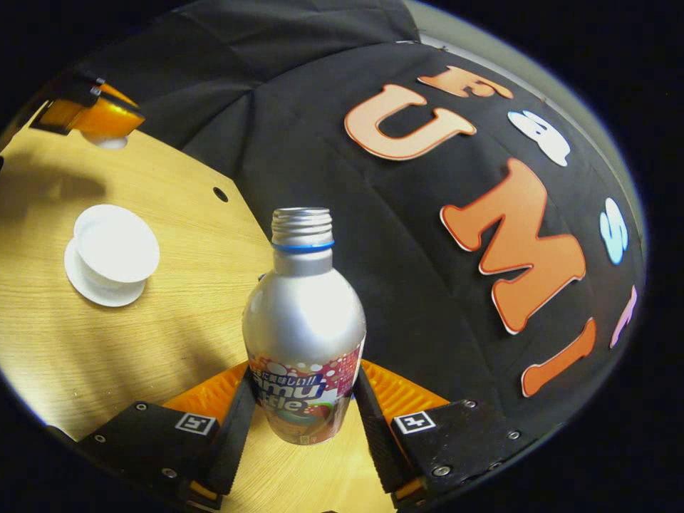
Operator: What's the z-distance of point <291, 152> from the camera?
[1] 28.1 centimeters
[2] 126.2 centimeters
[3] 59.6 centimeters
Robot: 3
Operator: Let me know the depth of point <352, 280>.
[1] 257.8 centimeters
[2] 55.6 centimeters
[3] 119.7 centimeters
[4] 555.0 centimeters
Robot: 2
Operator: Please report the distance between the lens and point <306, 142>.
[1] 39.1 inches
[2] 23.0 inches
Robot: 2
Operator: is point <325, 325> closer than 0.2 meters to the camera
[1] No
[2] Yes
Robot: 2
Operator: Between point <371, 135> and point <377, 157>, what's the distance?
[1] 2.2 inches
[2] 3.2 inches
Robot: 2
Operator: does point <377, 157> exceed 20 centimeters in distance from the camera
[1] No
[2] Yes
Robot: 2
